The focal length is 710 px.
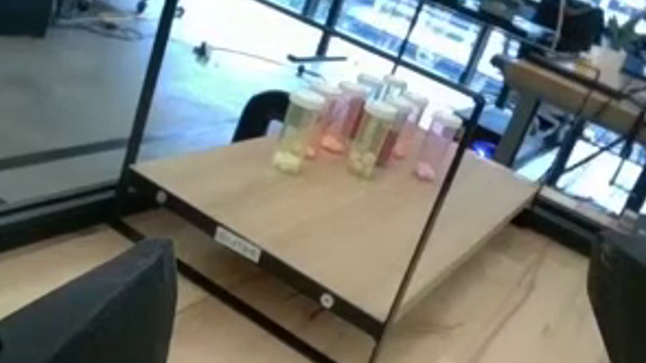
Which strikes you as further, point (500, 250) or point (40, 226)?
point (500, 250)

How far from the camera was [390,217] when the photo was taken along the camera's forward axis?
21.01 inches

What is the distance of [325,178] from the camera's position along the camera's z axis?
0.561m

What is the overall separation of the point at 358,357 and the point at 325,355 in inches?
0.87

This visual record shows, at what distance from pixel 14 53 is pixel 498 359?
2.360 meters

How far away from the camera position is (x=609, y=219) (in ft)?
2.616

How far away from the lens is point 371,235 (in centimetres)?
49.4

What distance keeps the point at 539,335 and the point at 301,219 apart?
21.7 centimetres

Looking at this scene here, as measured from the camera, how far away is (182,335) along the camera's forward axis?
404mm

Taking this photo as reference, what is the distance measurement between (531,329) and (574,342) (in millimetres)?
39

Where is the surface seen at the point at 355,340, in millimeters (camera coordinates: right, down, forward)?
(21, 100, 453)

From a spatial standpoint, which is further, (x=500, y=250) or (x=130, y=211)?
(x=500, y=250)

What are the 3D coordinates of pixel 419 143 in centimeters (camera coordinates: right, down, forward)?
(8.4, -3.4, 62.3)

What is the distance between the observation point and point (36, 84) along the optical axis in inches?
90.32

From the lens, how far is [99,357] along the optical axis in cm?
8.0

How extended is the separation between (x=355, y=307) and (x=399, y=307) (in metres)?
0.036

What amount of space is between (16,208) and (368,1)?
10.050 feet

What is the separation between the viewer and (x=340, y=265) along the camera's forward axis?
439 millimetres

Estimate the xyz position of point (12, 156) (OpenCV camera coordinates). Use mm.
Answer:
(-806, -66, 1827)

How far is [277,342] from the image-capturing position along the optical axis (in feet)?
1.405
